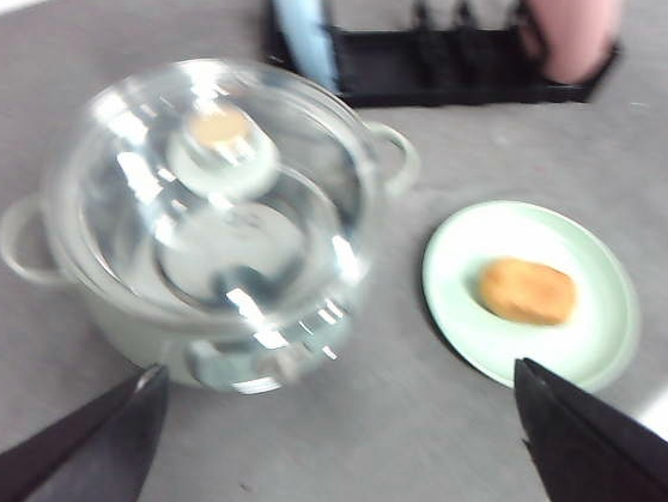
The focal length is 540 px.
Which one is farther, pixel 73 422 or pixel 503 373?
pixel 503 373

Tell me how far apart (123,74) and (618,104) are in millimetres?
614

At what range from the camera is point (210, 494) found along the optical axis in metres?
0.42

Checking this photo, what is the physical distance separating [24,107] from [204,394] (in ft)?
1.27

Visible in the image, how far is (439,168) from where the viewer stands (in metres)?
0.61

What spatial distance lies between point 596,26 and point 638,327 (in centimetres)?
30.7

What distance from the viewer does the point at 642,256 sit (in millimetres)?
573

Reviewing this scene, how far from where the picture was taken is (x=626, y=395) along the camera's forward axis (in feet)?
1.61

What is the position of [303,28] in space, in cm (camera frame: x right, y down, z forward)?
(-2.9, -20.9, 51.1)

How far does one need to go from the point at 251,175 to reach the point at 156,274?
0.16 m

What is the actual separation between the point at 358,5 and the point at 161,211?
0.44 meters

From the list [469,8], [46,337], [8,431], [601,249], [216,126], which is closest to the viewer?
[216,126]

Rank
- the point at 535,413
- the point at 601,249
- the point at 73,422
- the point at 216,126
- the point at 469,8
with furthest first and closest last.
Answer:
the point at 469,8, the point at 601,249, the point at 216,126, the point at 535,413, the point at 73,422

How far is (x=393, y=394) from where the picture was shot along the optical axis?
47.5cm

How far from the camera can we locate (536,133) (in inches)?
25.79

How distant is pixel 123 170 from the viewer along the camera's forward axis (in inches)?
17.40

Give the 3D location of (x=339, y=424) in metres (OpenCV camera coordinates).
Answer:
(0.005, 0.145, 0.457)

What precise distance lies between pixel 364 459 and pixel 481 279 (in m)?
0.19

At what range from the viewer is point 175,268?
481mm

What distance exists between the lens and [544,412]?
10.2 cm

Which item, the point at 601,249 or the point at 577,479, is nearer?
the point at 577,479

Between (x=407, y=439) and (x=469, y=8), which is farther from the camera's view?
(x=469, y=8)

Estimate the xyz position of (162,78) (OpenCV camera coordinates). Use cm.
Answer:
(-13.9, -14.0, 44.5)
